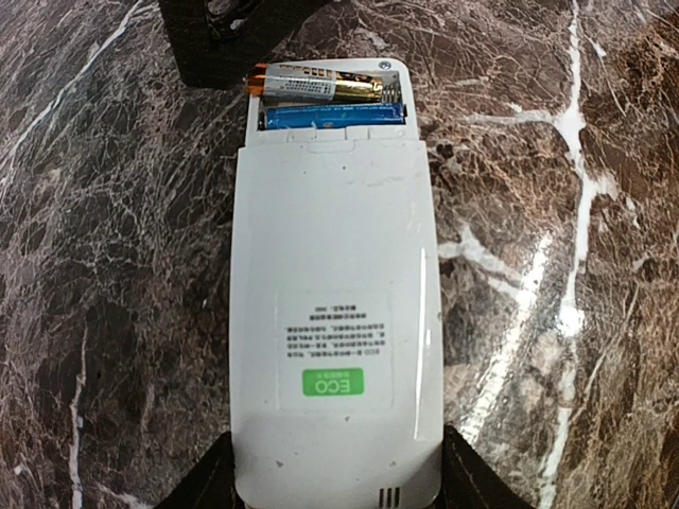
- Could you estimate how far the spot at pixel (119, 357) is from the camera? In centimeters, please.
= 10.9
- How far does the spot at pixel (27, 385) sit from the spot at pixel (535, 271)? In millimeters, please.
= 200
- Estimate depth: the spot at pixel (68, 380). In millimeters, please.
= 109
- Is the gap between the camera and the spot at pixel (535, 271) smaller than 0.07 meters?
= no
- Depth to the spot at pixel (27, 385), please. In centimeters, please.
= 11.0
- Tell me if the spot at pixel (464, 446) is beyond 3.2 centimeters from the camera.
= yes
